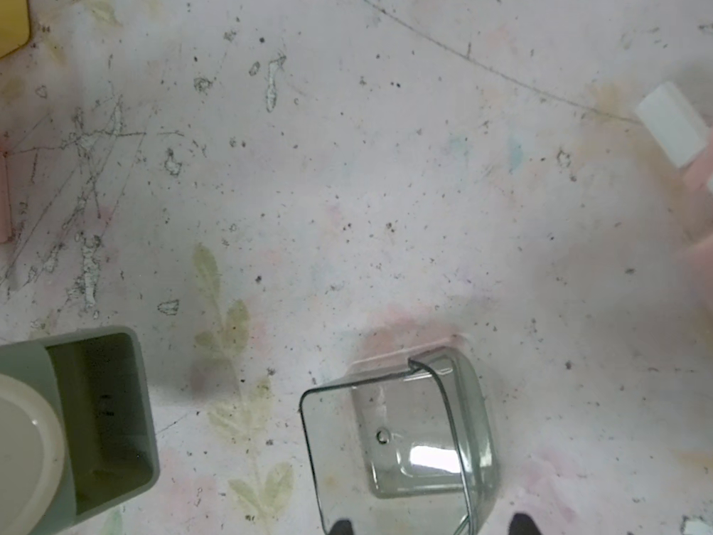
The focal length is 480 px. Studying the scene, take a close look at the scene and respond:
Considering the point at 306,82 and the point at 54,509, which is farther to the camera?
the point at 306,82

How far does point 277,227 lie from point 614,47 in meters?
0.14

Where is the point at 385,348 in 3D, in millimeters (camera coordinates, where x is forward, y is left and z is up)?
(182, -12, -29)

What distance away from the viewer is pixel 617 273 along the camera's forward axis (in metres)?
0.14

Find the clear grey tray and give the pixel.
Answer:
(400, 447)

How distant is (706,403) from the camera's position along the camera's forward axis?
0.12 metres

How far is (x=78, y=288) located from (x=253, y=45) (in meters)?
0.16

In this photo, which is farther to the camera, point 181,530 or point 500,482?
point 181,530

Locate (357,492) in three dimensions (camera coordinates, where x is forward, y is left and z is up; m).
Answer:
(0.190, -0.002, -0.083)

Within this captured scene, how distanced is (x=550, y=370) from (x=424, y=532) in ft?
0.25

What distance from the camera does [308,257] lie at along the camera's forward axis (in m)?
0.20

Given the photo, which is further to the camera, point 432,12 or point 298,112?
point 298,112

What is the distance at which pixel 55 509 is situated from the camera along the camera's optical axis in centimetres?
15.5

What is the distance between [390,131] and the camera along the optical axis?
0.588 feet

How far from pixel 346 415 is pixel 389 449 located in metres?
0.02

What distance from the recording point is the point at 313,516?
202mm

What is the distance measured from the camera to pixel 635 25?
0.13 meters

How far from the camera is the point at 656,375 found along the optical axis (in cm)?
13.2
